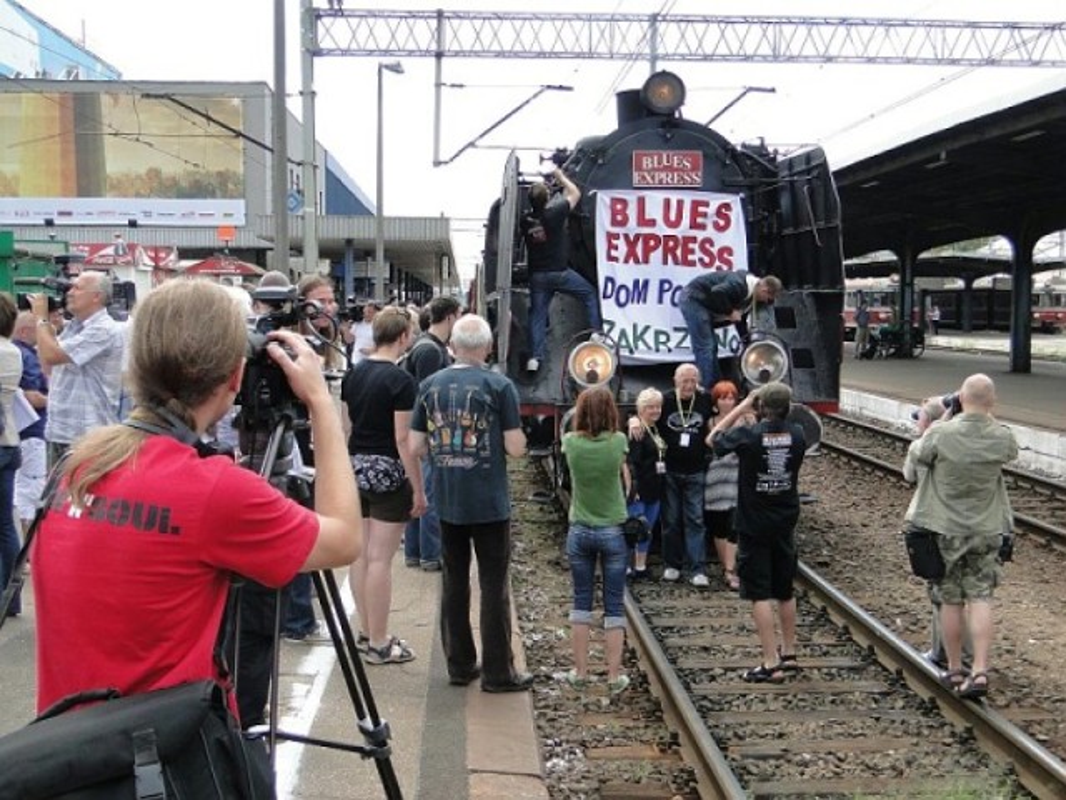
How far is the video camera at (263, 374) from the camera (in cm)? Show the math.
Endpoints: (289, 287), (267, 431)
Actual size ≈ 36.6 cm
Size in the image = sqrt((289 - 267)^2 + (431 - 287)^2) = 146 px
Focal length ≈ 1150 px
Depth = focal length * actual size / size in the image = 1150 * 36.6 / 146 = 288.3 cm
